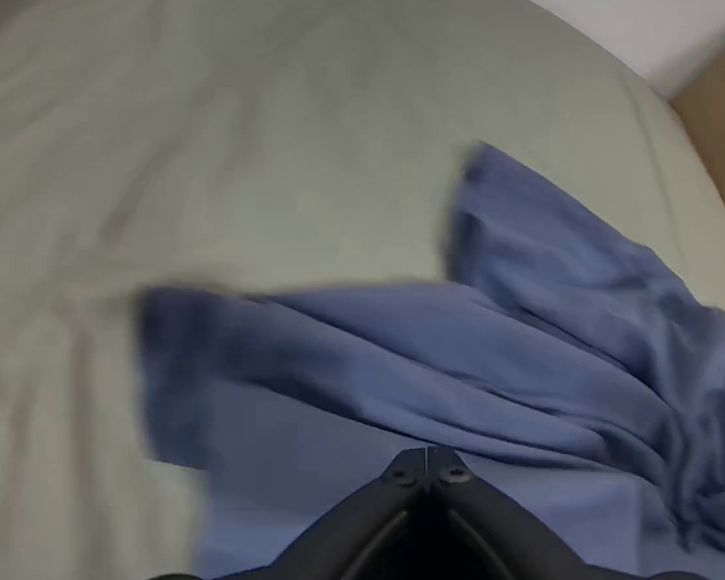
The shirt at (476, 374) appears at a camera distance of 19.6 centimetres.
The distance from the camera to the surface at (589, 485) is 17.3 centimetres.
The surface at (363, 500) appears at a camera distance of 7.8 centimetres.
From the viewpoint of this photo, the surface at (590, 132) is 37.6 centimetres away.
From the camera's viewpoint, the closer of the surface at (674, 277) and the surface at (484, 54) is the surface at (674, 277).
